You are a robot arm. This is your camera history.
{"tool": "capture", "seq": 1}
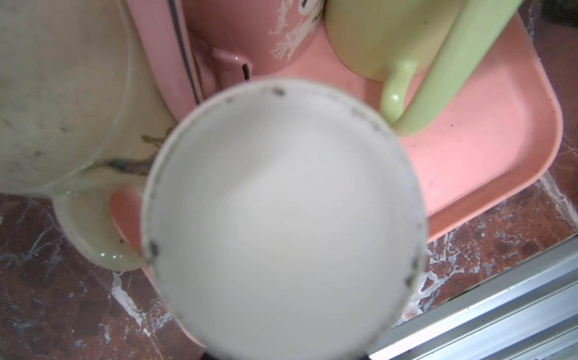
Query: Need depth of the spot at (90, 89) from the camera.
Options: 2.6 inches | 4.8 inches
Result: 2.6 inches
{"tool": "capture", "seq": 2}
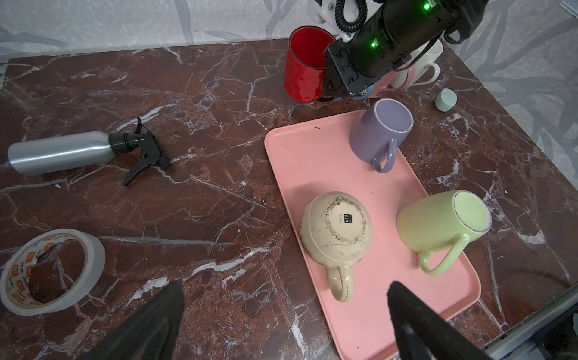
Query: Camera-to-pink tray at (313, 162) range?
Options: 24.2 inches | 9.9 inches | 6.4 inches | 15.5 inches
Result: 15.5 inches
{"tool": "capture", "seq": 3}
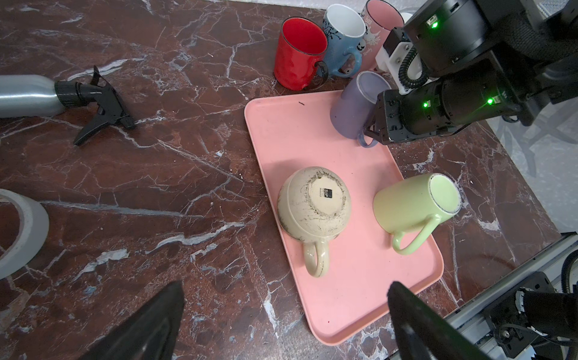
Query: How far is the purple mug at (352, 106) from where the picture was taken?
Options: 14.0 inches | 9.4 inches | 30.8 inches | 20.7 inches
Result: 14.0 inches
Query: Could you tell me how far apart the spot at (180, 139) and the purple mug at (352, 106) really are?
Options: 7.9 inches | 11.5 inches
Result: 11.5 inches
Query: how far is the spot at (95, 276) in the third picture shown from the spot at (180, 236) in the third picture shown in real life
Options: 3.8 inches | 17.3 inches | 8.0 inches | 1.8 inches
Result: 3.8 inches
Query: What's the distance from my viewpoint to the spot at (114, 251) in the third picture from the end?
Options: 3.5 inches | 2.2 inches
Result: 3.5 inches
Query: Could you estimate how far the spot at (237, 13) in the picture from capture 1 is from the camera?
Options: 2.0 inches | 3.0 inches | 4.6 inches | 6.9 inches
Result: 3.0 inches
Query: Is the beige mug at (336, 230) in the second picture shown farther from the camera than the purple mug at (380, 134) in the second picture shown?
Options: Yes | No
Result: No
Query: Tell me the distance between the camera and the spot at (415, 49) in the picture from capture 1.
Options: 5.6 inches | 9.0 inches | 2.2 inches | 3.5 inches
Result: 3.5 inches
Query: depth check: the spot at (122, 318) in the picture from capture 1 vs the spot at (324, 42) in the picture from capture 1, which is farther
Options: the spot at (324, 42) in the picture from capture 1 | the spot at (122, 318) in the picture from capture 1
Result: the spot at (122, 318) in the picture from capture 1
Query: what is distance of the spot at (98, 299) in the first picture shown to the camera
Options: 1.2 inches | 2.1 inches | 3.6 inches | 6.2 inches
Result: 6.2 inches
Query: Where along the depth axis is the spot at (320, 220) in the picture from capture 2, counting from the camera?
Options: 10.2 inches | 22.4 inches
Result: 10.2 inches
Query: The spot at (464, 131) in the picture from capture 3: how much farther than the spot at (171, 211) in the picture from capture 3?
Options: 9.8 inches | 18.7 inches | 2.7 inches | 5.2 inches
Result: 9.8 inches
